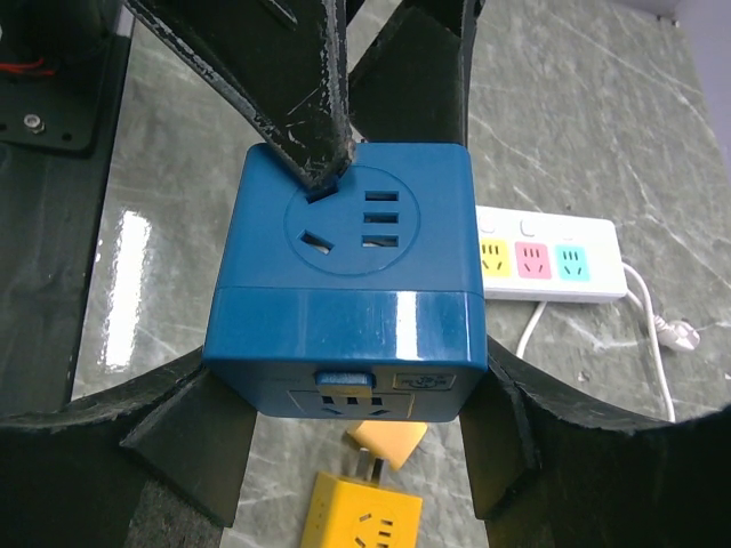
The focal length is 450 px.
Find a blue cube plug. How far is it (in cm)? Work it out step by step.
Pixel: (348, 308)
Edges: (217, 282), (481, 282)
Span in the image = 481 - 217 = 264 px
Actual span ≈ 5.7 cm
Depth = focal length · actual span / span in the image = 450 · 5.7 / 264 = 9.7 cm
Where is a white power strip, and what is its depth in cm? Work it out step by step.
Pixel: (539, 256)
Edges: (550, 301), (552, 215)
Span in the image = √((552 - 550)² + (301 - 215)²) = 86 px
Actual span ≈ 8.0 cm
Depth = focal length · actual span / span in the image = 450 · 8.0 / 86 = 41.9 cm
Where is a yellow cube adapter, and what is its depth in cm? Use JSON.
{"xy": [354, 513], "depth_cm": 26.8}
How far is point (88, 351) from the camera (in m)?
0.300
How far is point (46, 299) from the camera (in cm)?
29.8
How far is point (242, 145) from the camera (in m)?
0.380
